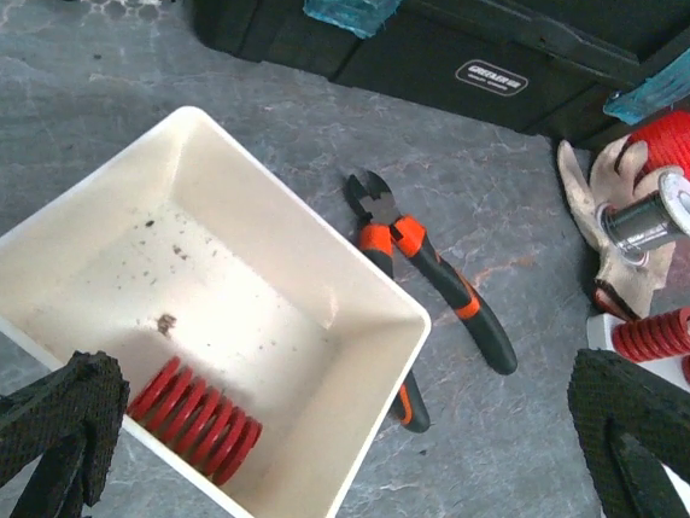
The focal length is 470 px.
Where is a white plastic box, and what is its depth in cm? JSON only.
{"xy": [180, 228], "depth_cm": 25.0}
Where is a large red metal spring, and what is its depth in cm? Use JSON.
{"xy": [186, 414], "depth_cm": 19.1}
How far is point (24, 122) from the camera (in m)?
0.24
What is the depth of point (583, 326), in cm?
36.7
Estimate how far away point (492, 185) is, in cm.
38.3
